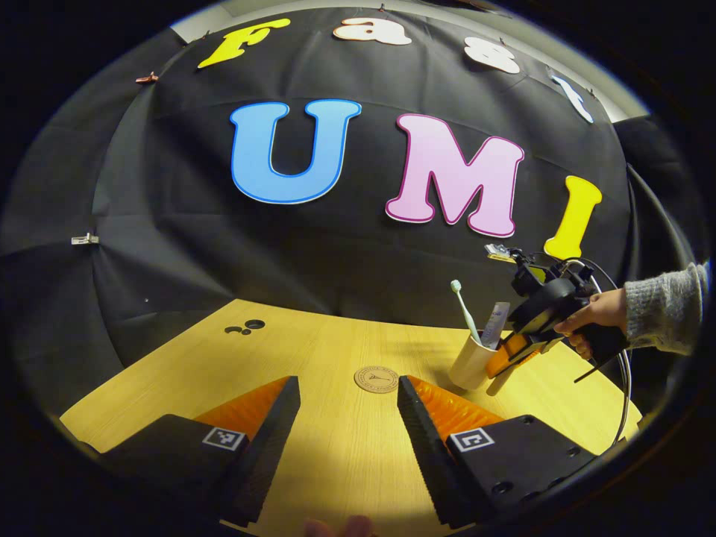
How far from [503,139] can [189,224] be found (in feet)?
2.947

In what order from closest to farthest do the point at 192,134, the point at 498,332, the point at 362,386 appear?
the point at 498,332
the point at 362,386
the point at 192,134

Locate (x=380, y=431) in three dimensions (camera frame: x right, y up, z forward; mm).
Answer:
(37, -273, 276)

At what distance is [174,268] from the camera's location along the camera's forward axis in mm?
557

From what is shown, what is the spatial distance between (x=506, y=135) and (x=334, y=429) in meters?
0.834

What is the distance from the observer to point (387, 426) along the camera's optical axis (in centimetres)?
28.8

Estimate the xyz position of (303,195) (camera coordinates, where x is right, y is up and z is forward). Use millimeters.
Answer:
(-125, 196, 525)

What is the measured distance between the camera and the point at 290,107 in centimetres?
44.6

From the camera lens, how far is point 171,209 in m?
0.507

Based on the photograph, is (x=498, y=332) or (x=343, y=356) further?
(x=343, y=356)

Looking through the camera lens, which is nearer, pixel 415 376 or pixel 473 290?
pixel 415 376

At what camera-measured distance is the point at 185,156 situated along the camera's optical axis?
46.5 cm

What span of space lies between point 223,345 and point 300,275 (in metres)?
0.298

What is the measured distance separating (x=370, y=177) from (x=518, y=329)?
0.458 m

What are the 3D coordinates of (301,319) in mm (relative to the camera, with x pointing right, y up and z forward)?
(-157, -163, 643)

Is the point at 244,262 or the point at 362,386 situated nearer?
the point at 362,386

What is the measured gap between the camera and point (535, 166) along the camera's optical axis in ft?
1.597

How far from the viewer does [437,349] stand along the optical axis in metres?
0.567

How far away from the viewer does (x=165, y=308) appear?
559 millimetres

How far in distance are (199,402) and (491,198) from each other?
2.588ft

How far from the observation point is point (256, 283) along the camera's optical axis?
2.149 feet

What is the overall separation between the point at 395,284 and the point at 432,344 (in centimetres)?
21.3

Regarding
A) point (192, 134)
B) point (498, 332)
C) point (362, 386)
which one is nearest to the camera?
point (498, 332)
